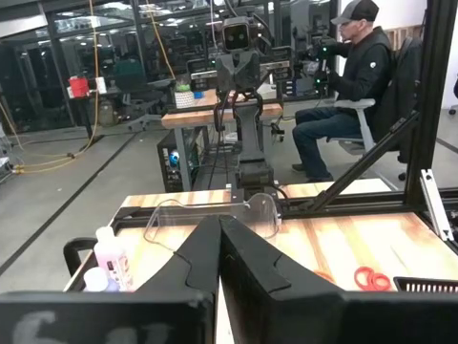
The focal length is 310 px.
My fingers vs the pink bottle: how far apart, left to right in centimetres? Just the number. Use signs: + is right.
-14.9
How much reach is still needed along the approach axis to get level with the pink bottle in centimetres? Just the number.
33.7
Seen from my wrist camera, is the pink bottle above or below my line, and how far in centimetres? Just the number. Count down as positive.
23.7
